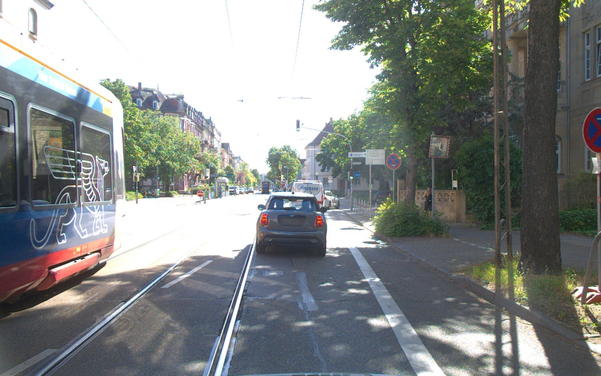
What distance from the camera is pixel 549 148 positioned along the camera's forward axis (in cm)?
820

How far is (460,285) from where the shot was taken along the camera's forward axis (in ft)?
29.1

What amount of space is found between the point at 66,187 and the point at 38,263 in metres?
2.72

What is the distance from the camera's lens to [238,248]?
509 inches

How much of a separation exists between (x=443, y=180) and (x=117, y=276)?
21957 millimetres

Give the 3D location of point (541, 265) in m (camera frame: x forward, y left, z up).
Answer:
(8.11, -3.80, -1.24)

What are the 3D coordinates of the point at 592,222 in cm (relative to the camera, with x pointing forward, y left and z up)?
(1799, -1021, -129)

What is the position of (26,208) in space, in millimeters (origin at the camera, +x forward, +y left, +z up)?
(6070, 3346, -273)

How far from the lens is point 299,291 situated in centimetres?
773

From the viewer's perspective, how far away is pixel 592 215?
713 inches

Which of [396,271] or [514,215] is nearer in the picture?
[514,215]

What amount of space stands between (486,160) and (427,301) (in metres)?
12.8

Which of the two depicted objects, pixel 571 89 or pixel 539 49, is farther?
pixel 571 89

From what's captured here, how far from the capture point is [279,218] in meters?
11.6

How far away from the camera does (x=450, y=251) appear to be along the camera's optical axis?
13.2 meters

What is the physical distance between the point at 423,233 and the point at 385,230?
157cm

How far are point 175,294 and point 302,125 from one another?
31448 millimetres

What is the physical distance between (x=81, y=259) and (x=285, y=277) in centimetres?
331

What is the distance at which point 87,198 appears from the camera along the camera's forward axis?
26.3ft

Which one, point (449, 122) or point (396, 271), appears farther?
point (449, 122)

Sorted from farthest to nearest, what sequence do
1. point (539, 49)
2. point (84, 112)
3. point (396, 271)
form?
point (396, 271), point (539, 49), point (84, 112)

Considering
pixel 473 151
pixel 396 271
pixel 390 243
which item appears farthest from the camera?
pixel 473 151

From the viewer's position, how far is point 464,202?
22638mm
